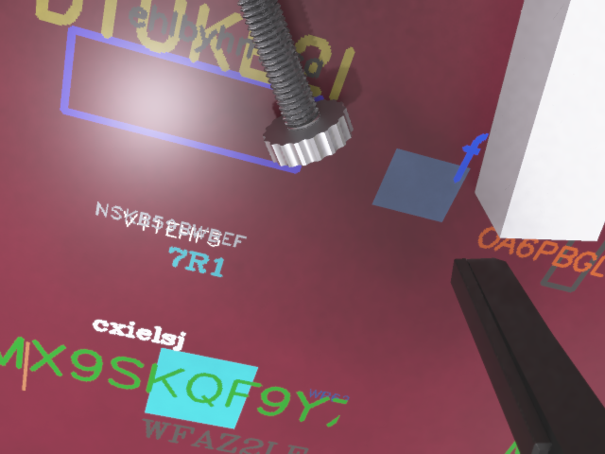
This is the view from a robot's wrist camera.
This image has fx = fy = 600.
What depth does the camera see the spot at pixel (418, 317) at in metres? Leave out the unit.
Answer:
0.353
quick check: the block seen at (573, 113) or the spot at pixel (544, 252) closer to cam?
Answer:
block seen at (573, 113)
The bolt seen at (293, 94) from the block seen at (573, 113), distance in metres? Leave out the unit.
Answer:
0.111
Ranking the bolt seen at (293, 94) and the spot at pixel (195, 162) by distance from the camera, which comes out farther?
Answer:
spot at pixel (195, 162)
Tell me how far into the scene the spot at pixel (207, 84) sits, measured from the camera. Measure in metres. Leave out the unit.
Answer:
0.270
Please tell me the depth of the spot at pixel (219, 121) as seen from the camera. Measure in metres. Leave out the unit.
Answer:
0.281
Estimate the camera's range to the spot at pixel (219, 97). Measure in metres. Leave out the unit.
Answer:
0.274
